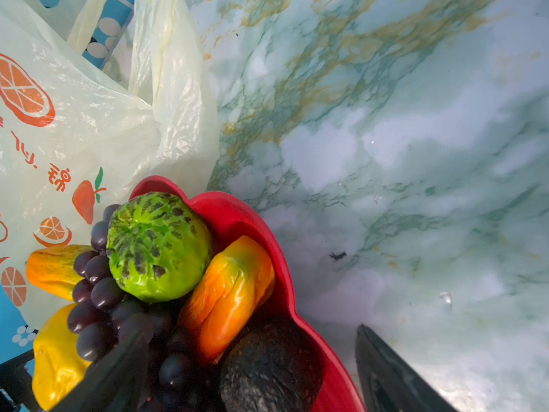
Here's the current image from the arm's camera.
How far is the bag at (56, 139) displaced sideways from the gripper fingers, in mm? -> About 184 mm to the left.
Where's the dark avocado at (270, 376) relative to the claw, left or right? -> The answer is right.
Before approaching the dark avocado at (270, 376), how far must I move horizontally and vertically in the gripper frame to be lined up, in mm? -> It's 11 mm to the right and 38 mm down in the gripper's frame.
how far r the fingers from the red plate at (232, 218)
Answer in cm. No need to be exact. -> 7 cm in a straight line.
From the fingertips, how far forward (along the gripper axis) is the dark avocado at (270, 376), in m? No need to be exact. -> 0.01 m forward.
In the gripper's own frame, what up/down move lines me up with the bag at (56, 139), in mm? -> The gripper's vertical error to the bag at (56, 139), expressed in its own frame, is 35 mm up.
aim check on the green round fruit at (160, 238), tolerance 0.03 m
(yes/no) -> no
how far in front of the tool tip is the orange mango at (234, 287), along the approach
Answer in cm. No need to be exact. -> I'd say 4 cm.
